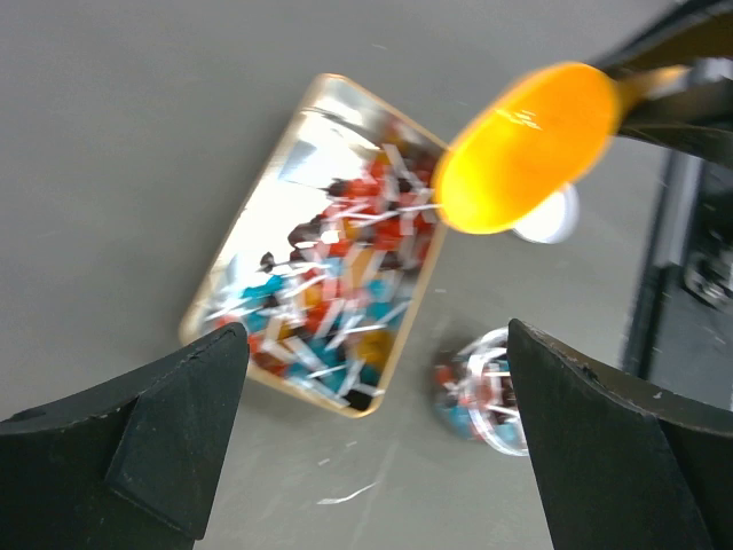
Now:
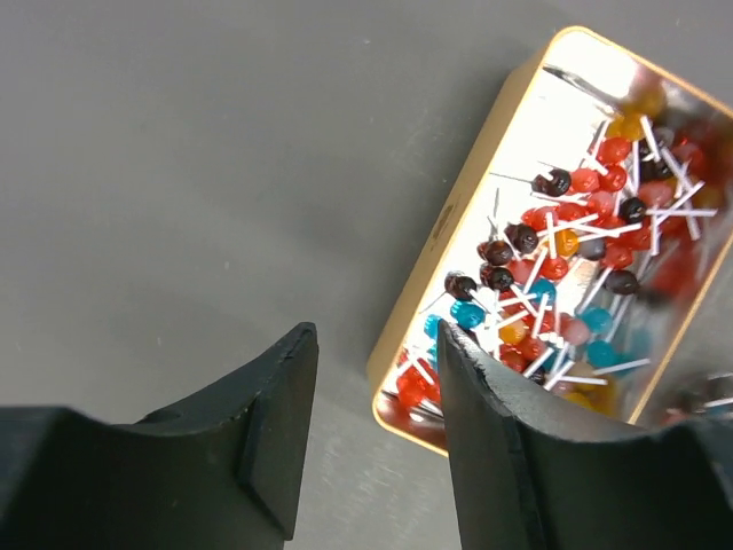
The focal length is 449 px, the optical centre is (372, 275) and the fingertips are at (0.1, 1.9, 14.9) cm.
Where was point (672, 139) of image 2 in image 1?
[414, 166]
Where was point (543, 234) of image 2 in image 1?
[331, 220]
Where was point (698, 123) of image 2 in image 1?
[427, 156]
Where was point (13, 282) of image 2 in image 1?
out of view
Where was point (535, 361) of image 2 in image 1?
[326, 315]
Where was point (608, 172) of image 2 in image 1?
[372, 181]
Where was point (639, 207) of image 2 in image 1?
[396, 206]
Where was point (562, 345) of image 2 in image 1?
[350, 305]
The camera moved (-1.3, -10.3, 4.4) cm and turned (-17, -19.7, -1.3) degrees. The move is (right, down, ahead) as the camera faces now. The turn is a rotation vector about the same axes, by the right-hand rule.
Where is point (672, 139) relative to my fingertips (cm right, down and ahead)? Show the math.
Match in image 1: (414, 166)
Lens distortion: small
Without the rotation = (414, 166) rotated by (17, 19.7, 1.3) degrees = (607, -11)
Disparity in y = -11 − 139 = -150 px
Pixels from centre = -11 − 275 = -286 px
Depth = (focal length × move down − pixels from centre × move ahead) / disparity = (449 × (-10.3) − (-286) × 4.4) / (-150) = (-4624.7 − (-1258.4)) / (-150) = -3366.3 / (-150) = 22.4 cm
Right of the camera ≈ 15.2 cm
Down from the camera ≈ -6.9 cm
From the fingertips = (right, down, depth) − fingertips = (15.2, -6.9, 22.4) − (0.1, 1.9, 14.9) = (15.1, -8.8, 7.5) cm
Would the fingertips close on that exact spot? no
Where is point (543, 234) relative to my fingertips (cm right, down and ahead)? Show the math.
Match in image 1: (331, 220)
Lens distortion: small
Without the rotation = (331, 220) rotated by (17, 19.7, 1.3) degrees = (496, 71)
Disparity in y = 71 − 234 = -163 px
Pixels from centre = 71 − 275 = -204 px
Depth = (focal length × move down − pixels from centre × move ahead) / disparity = (449 × (-10.3) − (-204) × 4.4) / (-163) = (-4624.7 − (-897.6)) / (-163) = -3727.1 / (-163) = 22.9 cm
Right of the camera = (x − centre x) × depth / focal length = (543 − 372) × 22.9 / 449 = 8.7 cm
Down from the camera = (y − centre y) × depth / focal length = (234 − 275) × 22.9 / 449 = -2.1 cm
From the fingertips = (right, down, depth) − fingertips = (8.7, -2.1, 22.9) − (0.1, 1.9, 14.9) = (8.6, -4.0, 8.0) cm
Would the fingertips close on that exact spot? no
